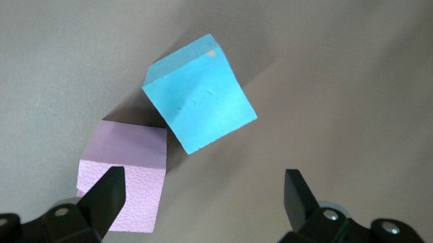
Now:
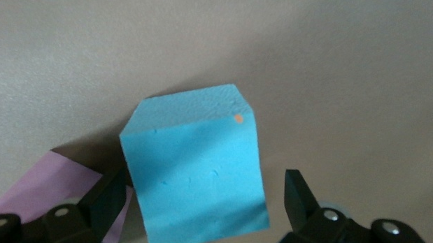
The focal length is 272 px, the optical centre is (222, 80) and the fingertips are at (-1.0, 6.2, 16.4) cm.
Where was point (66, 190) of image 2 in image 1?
[123, 138]
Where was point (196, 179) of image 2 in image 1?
[198, 100]
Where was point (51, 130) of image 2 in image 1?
[97, 107]
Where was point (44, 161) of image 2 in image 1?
[101, 127]
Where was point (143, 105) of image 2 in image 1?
[151, 68]
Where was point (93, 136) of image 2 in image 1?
[126, 101]
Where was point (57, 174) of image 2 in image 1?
[113, 131]
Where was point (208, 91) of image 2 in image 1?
[192, 44]
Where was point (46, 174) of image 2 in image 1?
[106, 133]
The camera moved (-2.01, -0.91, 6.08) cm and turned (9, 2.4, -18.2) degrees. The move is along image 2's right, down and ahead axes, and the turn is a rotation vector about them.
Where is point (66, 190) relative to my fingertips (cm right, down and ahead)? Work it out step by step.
Same point in image 1: (123, 138)
Lens distortion: small
Without the rotation = (123, 138) rotated by (-9, -2.4, 18.2) degrees = (85, 147)
Disparity in y = 147 - 190 = -43 px
Pixels from centre = 147 - 80 = 67 px
Depth = (focal length * move down - pixels from centre * move ahead) / disparity = (272 * (-0.91) - 67 * 6.08) / (-43) = (-247.52 - 407.36) / (-43) = -654.88 / (-43) = 15.2 cm
Right of the camera: about -8.8 cm
Down from the camera: about 6.3 cm
Offset = (right, down, depth) - fingertips = (-8.8, 6.3, 15.2) - (-1.0, 6.2, 16.4) = (-7.8, 0.1, -1.2) cm
Between the fingers? no
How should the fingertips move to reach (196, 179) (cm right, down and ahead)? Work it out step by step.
Same point in image 1: (198, 100)
Lens distortion: small
Without the rotation = (198, 100) rotated by (-9, -2.4, 18.2) degrees = (174, 133)
Disparity in y = 133 - 179 = -46 px
Pixels from centre = 133 - 80 = 53 px
Depth = (focal length * move down - pixels from centre * move ahead) / disparity = (272 * (-0.91) - 53 * 6.08) / (-46) = (-247.52 - 322.24) / (-46) = -569.76 / (-46) = 12.4 cm
Right of the camera = (x - centre x) * depth / focal length = (196 - 222) * 12.4 / 272 = -1.2 cm
Down from the camera = (y - centre y) * depth / focal length = (179 - 80) * 12.4 / 272 = 4.5 cm
Offset = (right, down, depth) - fingertips = (-1.2, 4.5, 12.4) - (-1.0, 6.2, 16.4) = (-0.2, -1.7, -4.0) cm
Between the fingers? no
